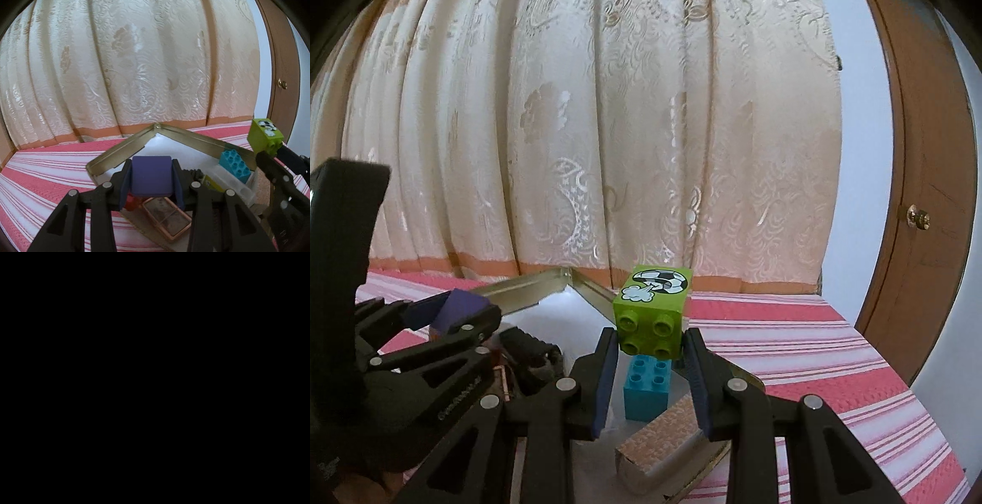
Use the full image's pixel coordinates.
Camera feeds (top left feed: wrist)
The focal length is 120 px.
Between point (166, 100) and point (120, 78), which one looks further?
point (166, 100)

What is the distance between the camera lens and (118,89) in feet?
0.937

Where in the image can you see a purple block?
(151,174)

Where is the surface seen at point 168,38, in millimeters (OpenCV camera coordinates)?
(44, -244, 235)

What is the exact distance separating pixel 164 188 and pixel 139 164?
3.3cm

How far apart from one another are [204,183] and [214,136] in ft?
0.690

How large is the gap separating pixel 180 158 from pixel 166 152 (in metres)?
0.036

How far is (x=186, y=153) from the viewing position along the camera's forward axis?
24.8 centimetres

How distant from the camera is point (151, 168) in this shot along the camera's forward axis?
10.5cm

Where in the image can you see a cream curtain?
(125,68)

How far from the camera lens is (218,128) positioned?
33.9 centimetres

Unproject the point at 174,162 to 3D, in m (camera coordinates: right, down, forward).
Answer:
(0.022, 0.028, 0.107)

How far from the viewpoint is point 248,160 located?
167 mm

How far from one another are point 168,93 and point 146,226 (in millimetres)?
290

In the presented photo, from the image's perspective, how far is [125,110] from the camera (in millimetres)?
313

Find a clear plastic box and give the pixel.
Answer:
(232,183)

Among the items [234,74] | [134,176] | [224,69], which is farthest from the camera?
[234,74]

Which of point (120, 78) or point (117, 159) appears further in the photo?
point (120, 78)

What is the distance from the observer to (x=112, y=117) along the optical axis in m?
0.312

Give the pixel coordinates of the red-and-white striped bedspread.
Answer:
(38, 174)

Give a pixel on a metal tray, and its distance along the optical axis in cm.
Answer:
(119, 146), 22.6 cm

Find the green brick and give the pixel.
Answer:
(265, 133)

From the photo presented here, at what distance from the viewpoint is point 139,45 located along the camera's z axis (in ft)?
0.727
